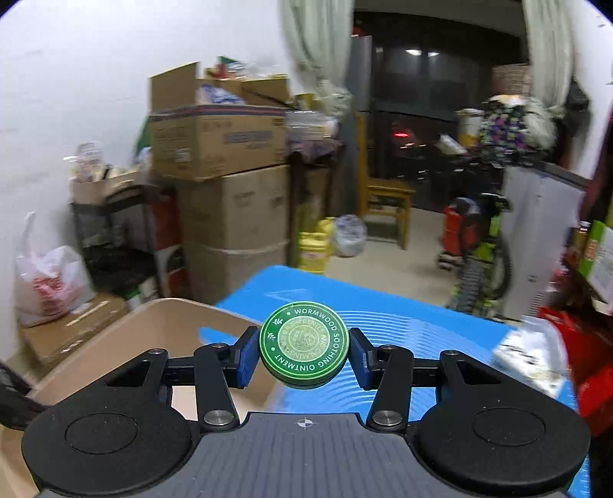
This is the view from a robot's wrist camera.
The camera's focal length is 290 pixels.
Q1. From the spot at pixel [217, 485], how far is the spot at pixel [126, 87], in cm? Round it.
A1. 153 cm

Q2. From the spot at pixel [394, 107], how far is the spot at pixel [249, 261], in cm? Round it.
A2. 245 cm

Q3. From the spot at pixel [120, 403], how far is the spot at pixel [256, 443], in cm? Round it.
A3. 4 cm

Q4. Find the distance between the spot at pixel [394, 107] and the camera. Give it in cm. Round it.
A4. 252 cm

Q5. depth of the spot at pixel [249, 261] relative to the spot at pixel [217, 485], how much more
Give it in cm. Round it.
A5. 105 cm

Q6. For my depth test, please say which of the spot at pixel [120, 403] and the spot at pixel [126, 87] is the farther object.
A6. The spot at pixel [126, 87]

Q7. Please tell me the depth of the spot at pixel [191, 160] as seen from the camera. Give it in cm. Round it.
A7. 76 cm

Q8. Checking: how far is the spot at pixel [256, 443] from my camera right now, in cm? Round it.
A8. 5 cm

